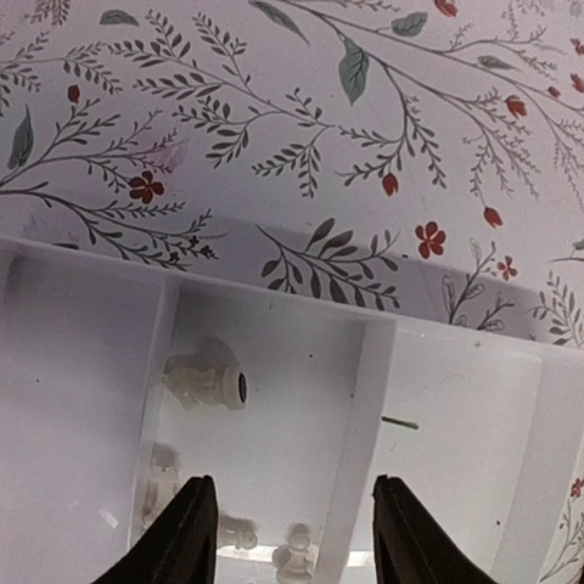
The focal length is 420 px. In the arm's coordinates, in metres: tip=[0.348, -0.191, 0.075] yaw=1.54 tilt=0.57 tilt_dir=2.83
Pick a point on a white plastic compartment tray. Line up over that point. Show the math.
White plastic compartment tray: at (61, 337)
Where the gripper would land: (266, 431)
Gap right in the image ≈ -0.086 m
Gap up in the image ≈ 0.037 m
Image right, in the arm's axes = (cos(yaw), sin(yaw)) = (cos(1.54), sin(1.54)) = (0.031, 1.000)
Image up, in the arm's axes = (-sin(yaw), cos(yaw)) = (-1.000, 0.031)
Move = gap right × image right + gap up × image up = -0.086 × (0.031, 1.000) + 0.037 × (-1.000, 0.031) = (-0.040, -0.085) m
New position = tip + move = (0.348, -0.191) + (-0.040, -0.085) = (0.308, -0.276) m
Length of the move = √((-0.040)² + (-0.085)²) = 0.094 m
Lined up already (within 0.02 m)? 0.094 ≥ 0.02, so no
